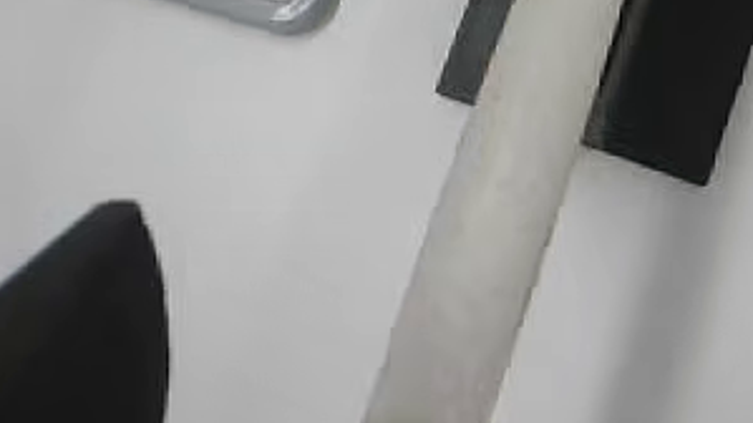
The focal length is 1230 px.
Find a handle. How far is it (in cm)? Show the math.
Location: (515, 164)
Edges: (471, 111), (579, 147)
Span in pixels = sqrt((579 - 471)^2 + (147 - 111)^2) = 114 px
True span ≈ 1.9 cm
Distance = focal length * true span / span in pixels = 1230 * 1.9 / 114 = 20.5 cm
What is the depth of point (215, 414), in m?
0.337
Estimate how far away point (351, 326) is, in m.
0.339
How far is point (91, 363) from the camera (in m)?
0.101
